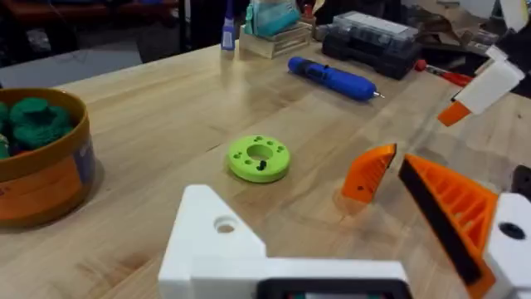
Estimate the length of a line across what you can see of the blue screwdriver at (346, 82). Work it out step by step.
Actual size: about 22.7 cm
Endpoints: (290, 60), (383, 97)
Size in pixels = sqrt((383 - 290)^2 + (97 - 60)^2) = 100 px
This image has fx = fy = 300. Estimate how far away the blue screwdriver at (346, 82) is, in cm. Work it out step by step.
Distance from the camera = focal length * actual size / size in pixels = 300 * 22.7 / 100 = 68.1 cm
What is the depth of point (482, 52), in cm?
157.3
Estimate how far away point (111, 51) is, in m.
1.487
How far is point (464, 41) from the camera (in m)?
1.461
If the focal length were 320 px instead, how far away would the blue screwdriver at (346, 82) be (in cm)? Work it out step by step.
Distance from the camera = focal length * actual size / size in pixels = 320 * 22.7 / 100 = 72.6 cm
